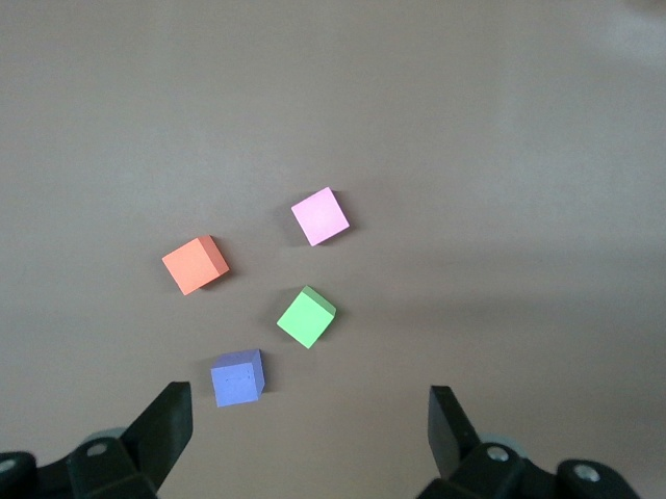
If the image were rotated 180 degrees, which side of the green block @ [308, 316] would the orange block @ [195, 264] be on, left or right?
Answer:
Right.
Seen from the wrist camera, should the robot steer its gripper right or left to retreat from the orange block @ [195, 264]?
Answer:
Right.
